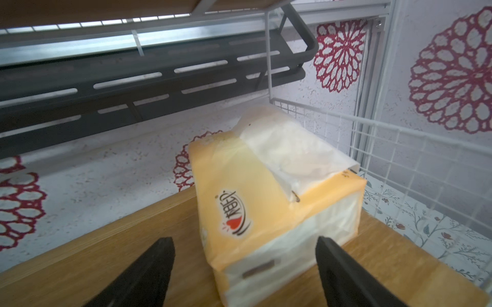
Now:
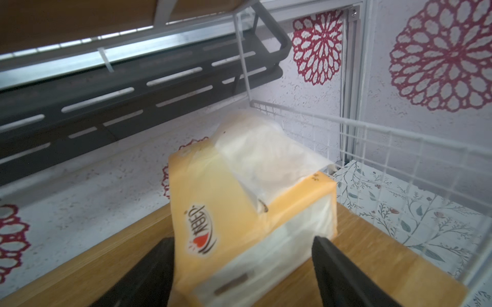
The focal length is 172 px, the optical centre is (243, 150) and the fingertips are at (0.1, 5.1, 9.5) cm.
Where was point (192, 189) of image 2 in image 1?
[220, 175]
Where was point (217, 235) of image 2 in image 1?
[251, 219]
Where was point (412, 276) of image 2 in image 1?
[435, 280]
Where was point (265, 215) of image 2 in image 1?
[297, 205]
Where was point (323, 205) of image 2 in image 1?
[351, 201]
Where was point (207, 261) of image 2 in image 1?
[241, 242]
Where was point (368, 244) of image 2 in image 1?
[388, 246]
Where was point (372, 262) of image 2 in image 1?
[393, 264]
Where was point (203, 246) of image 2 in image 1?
[237, 228]
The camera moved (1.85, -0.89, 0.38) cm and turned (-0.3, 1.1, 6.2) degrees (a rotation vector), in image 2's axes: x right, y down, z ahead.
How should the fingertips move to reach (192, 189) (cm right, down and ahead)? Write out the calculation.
In image 1: (220, 175)
Lens distortion: small
Without the rotation = (220, 175) rotated by (0.3, -1.1, -6.2) degrees = (219, 177)
Parallax in x = 219 - 192 = 27 px
Pixels from centre = 219 - 243 = -24 px
Depth = (focal length * move right - pixels from centre * move ahead) / parallax = (172 * 1.85 - (-24) * 0.38) / 27 = (318.2 - (-9.12)) / 27 = 327.32 / 27 = 12.1 cm
Right of the camera = (x - centre x) * depth / focal length = (192 - 243) * 12.1 / 172 = -3.6 cm
Down from the camera = (y - centre y) * depth / focal length = (189 - 150) * 12.1 / 172 = 2.7 cm
Offset = (right, down, depth) - fingertips = (-3.6, 2.7, 12.1) - (0.1, 5.1, 9.5) = (-3.7, -2.4, 2.6) cm
Is that point where the fingertips would close? no
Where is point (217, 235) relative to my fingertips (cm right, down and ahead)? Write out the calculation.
In image 1: (251, 219)
Lens distortion: small
Without the rotation = (251, 219) rotated by (0.3, -1.1, -6.2) degrees = (255, 217)
Parallax in x = 255 - 217 = 38 px
Pixels from centre = 255 - 243 = 12 px
Depth = (focal length * move right - pixels from centre * move ahead) / parallax = (172 * 1.85 - 12 * 0.38) / 38 = (318.2 - 4.56) / 38 = 313.64 / 38 = 8.3 cm
Right of the camera: about -1.2 cm
Down from the camera: about 3.8 cm
Offset = (right, down, depth) - fingertips = (-1.2, 3.8, 8.3) - (0.1, 5.1, 9.5) = (-1.3, -1.3, -1.2) cm
Is that point where the fingertips would close? maybe
